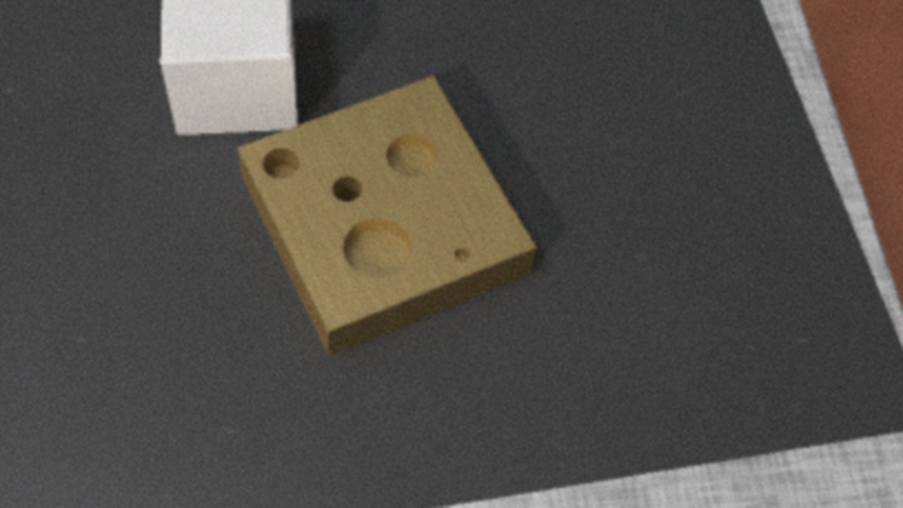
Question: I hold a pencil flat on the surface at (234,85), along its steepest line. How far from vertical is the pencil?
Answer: 0 deg.

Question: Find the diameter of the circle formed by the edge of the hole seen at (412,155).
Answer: 2 centimeters.

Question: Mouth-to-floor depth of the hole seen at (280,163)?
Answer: 1 centimeter.

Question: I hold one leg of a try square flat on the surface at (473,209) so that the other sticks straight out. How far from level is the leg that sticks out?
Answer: 90 deg.

